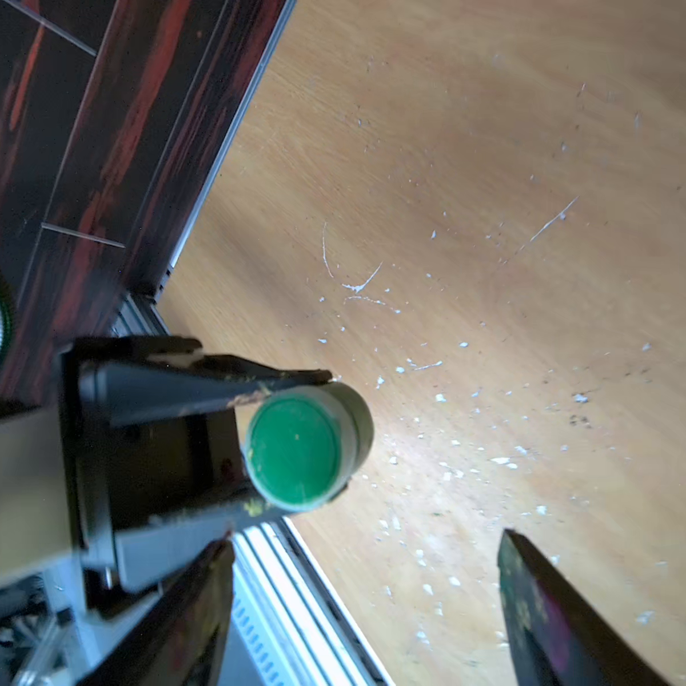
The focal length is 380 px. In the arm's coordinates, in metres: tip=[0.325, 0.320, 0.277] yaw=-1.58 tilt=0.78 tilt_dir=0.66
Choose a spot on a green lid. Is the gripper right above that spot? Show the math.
Green lid: pixel (294, 441)
Spot straight below the gripper: (525, 440)
Error right in the picture ≈ -0.019 m
Error up in the picture ≈ 0.026 m
Picture right, in the arm's axes = (cos(yaw), sin(yaw)) = (cos(-1.58), sin(-1.58)) = (-0.009, -1.000)
Picture up, in the arm's axes = (-sin(yaw), cos(yaw)) = (1.000, -0.009)
Move = error right · picture right + error up · picture up = -0.019 · (-0.009, -1.000) + 0.026 · (1.000, -0.009) = (0.026, 0.019) m
New position = tip + move = (0.325, 0.320) + (0.026, 0.019) = (0.351, 0.339) m
Length of the move = √(0.026² + 0.019²) = 0.032 m
Lined up (within 0.02 m)? 0.032 ≥ 0.02, so no
